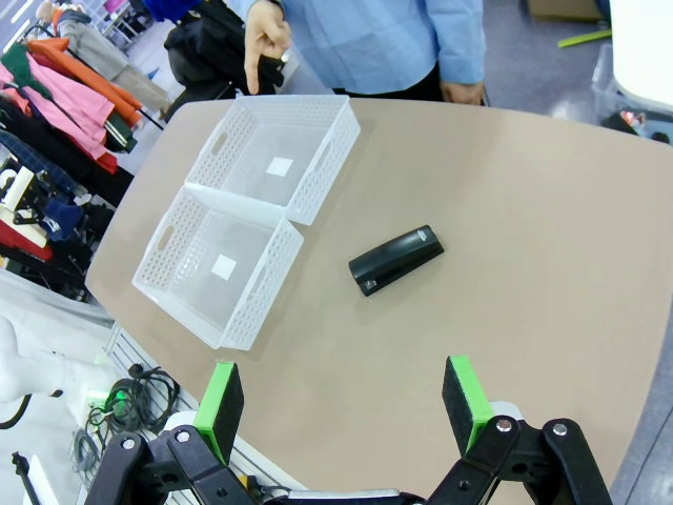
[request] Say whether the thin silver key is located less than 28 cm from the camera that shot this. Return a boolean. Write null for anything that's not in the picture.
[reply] null
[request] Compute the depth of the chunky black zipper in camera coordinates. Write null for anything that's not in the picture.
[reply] null
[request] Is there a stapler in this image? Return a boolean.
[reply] True
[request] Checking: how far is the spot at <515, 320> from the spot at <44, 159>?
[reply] approx 202.0 cm
